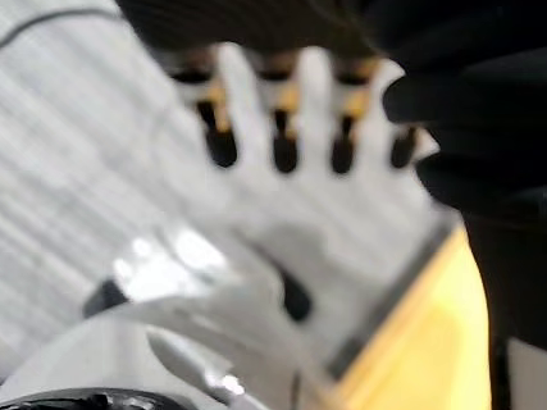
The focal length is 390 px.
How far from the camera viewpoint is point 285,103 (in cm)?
16.3

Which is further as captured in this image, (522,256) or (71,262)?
(71,262)

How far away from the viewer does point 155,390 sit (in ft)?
0.44

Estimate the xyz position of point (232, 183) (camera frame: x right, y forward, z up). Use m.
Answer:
(-0.057, 0.564, 0.029)

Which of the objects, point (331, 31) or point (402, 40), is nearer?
point (402, 40)

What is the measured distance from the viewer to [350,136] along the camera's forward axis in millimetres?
182

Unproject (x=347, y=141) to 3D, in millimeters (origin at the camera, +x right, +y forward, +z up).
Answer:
(35, 185, 30)

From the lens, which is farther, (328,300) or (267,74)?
(328,300)

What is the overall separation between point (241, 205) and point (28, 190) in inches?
10.82

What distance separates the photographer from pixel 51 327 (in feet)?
1.70

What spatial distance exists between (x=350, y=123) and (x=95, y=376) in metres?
0.14

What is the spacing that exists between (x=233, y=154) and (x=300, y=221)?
38.6 centimetres

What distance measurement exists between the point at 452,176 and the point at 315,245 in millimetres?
516

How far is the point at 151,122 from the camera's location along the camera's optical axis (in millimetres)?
561

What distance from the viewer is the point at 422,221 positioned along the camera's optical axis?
2.036 ft

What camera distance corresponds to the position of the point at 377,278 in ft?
1.94

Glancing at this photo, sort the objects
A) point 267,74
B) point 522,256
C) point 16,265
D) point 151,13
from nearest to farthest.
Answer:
point 522,256
point 151,13
point 267,74
point 16,265

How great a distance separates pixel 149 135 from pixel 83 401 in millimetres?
477

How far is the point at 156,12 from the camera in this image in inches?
3.81

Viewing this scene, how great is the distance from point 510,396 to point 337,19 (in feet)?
0.27

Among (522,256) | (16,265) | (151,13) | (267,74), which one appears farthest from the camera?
(16,265)

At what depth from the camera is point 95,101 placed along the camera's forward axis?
21.85 inches

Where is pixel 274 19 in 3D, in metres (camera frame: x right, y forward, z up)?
(0.001, 0.098, 0.044)
